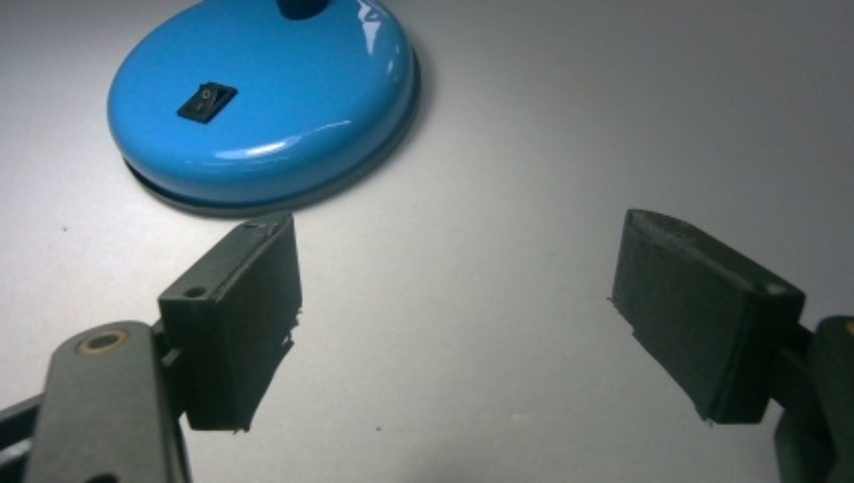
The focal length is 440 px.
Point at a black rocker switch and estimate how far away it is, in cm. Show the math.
Position in the image: (206, 103)
Edges: (189, 118), (222, 85)
Apparent size = √((222 − 189)² + (118 − 85)²) = 47 px
True size ≈ 2.0 cm
Distance = focal length × true size ÷ apparent size = 440 × 2.0 ÷ 47 = 18.7 cm
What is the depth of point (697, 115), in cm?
19.3
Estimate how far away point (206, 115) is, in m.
0.175
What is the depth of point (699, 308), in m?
0.075
